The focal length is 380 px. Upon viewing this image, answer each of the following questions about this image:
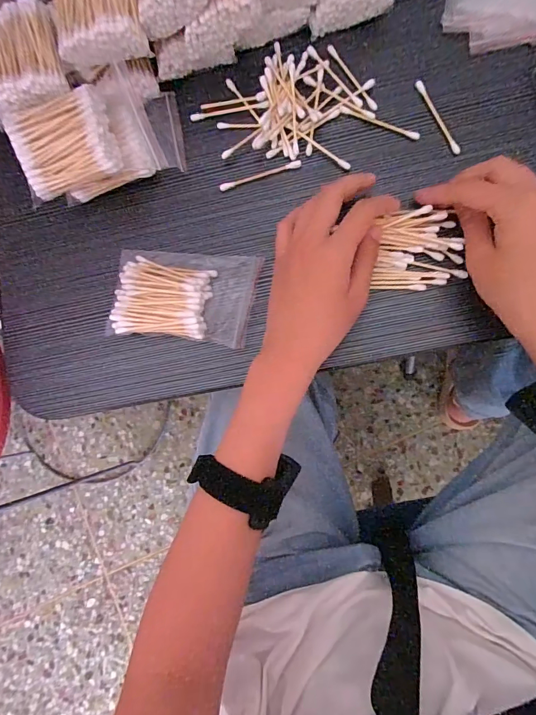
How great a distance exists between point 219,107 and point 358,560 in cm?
42.5

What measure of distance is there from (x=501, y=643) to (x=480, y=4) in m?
0.51

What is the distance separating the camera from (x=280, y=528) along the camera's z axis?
37.4cm

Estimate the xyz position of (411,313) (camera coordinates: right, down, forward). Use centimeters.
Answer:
(11.4, -3.4, 30.6)

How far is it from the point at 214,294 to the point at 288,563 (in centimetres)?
26.0

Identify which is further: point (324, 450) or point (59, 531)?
point (59, 531)

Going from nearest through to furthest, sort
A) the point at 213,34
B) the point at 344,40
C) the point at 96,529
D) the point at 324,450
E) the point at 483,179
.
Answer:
the point at 483,179 → the point at 213,34 → the point at 344,40 → the point at 324,450 → the point at 96,529

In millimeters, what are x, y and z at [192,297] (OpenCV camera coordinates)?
(-60, -47, 305)

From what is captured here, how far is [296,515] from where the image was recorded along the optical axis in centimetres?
37.5

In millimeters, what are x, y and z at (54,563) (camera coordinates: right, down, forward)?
(-457, 440, 819)

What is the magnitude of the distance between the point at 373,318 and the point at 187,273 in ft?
0.51

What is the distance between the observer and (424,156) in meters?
0.31

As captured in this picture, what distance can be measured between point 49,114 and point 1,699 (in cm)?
110.6

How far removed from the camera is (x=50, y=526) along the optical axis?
837mm

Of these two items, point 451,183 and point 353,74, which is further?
point 353,74

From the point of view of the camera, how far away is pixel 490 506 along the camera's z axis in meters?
0.35

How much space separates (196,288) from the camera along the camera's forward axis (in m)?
0.31

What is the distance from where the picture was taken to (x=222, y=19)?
28.4cm

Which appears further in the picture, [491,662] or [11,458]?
[11,458]

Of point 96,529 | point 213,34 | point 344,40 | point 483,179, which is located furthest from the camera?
point 96,529

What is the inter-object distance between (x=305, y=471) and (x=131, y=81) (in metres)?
0.38

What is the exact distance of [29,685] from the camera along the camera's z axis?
0.80m

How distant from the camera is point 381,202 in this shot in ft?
0.88
